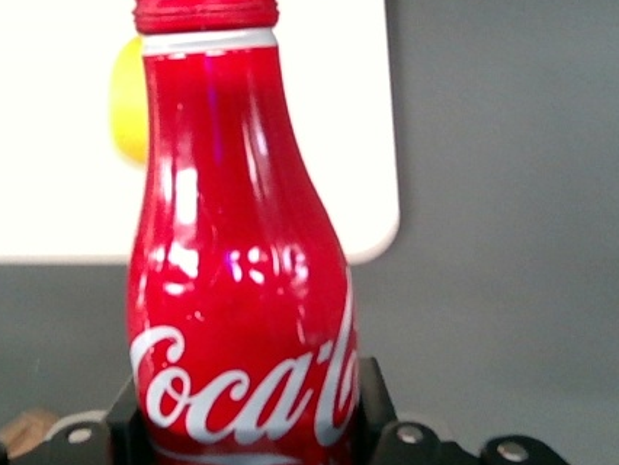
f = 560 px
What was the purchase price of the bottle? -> The photo cannot show that.
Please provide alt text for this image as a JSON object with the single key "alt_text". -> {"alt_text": "A red bottle with white script lettering in front of a white surface with a rounded corner, with black gripper parts at the bottom edge."}
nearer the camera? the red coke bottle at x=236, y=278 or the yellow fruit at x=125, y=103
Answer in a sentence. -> The red coke bottle sits closer.
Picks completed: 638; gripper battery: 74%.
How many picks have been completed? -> 638 picks.
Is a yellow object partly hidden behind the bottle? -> Yes, it is.
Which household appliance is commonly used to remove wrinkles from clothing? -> An iron.
